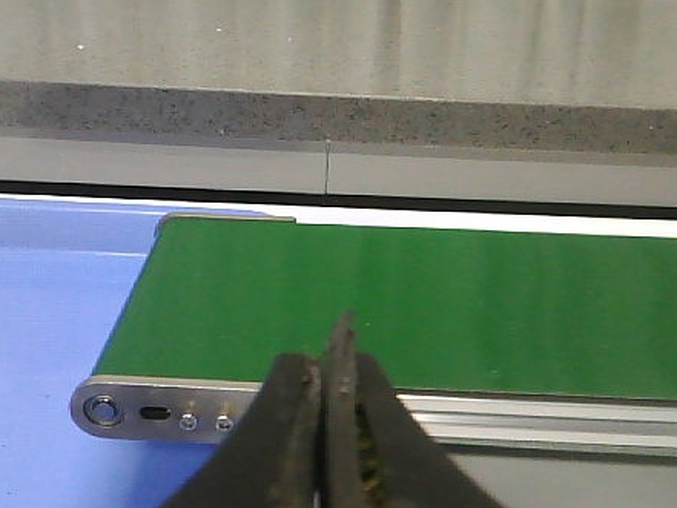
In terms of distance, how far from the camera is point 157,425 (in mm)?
301

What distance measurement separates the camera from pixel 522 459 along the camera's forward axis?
1.233ft

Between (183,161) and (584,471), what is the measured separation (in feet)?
1.26

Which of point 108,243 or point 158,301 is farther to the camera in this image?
point 108,243

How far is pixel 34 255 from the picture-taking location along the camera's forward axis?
0.51 meters

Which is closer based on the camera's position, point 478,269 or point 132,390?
point 132,390

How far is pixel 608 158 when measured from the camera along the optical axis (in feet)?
2.01

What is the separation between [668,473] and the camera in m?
0.37

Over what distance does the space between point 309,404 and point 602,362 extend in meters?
0.26

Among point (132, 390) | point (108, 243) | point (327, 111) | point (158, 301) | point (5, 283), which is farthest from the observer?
point (327, 111)

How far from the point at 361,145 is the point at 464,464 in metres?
0.30

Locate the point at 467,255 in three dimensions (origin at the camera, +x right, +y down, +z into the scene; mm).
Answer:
(70, 1, 411)

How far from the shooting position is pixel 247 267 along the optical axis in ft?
1.27

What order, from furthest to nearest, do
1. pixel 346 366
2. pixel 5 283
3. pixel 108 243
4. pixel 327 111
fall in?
pixel 327 111 > pixel 108 243 > pixel 5 283 > pixel 346 366

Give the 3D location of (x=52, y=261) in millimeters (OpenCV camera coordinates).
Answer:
(-193, 5, 507)

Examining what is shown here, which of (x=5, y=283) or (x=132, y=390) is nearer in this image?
(x=132, y=390)

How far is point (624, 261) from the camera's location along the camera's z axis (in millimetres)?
413

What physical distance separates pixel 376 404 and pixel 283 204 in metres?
0.54

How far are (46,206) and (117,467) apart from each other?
9.13 inches

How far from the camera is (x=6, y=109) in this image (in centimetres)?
57.6

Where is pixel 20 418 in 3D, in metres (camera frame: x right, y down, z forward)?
(-0.155, 0.080, 0.371)

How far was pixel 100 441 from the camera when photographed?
36.1 cm
